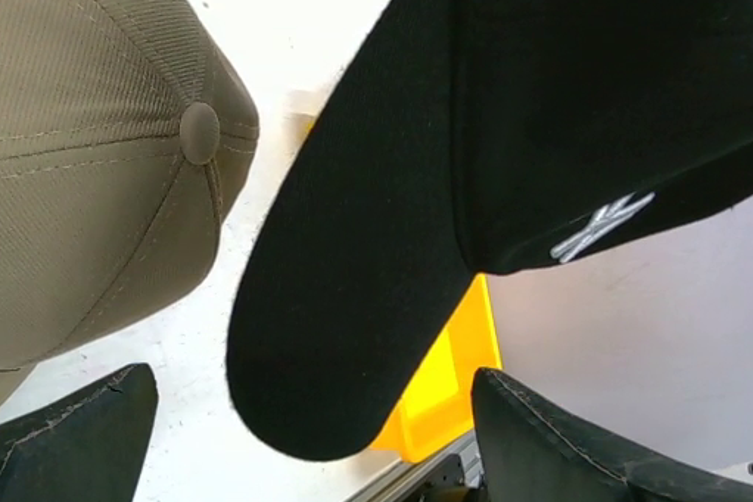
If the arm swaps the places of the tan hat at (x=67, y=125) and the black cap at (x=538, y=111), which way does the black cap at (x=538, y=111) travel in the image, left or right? Left.
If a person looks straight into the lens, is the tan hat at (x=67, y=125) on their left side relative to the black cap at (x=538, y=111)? No.
